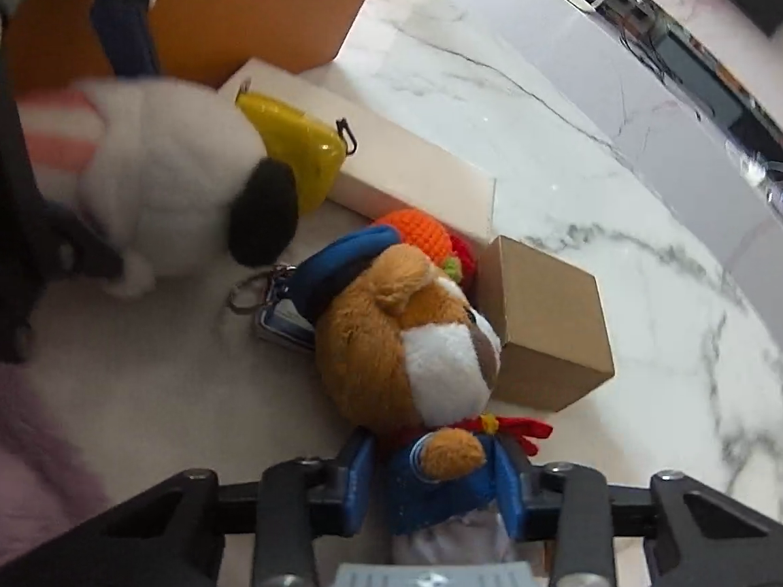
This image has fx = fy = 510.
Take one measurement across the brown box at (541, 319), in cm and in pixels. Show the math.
Actual size ≈ 7.6 cm
Endpoints: (527, 245), (559, 410)
Size in pixels = √((559 - 527)² + (410 - 245)²) = 168 px
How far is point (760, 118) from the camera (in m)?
1.387
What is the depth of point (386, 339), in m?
0.145
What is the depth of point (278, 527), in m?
0.070
